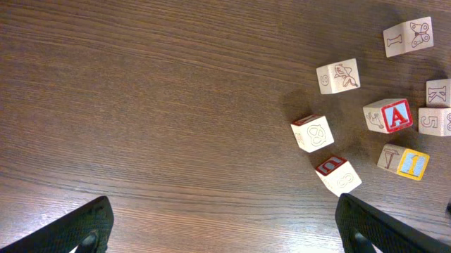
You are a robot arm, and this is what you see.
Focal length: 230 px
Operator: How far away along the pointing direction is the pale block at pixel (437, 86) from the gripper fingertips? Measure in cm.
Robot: Roughly 17.6 cm.
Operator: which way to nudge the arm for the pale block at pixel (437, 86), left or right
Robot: Easy: right.
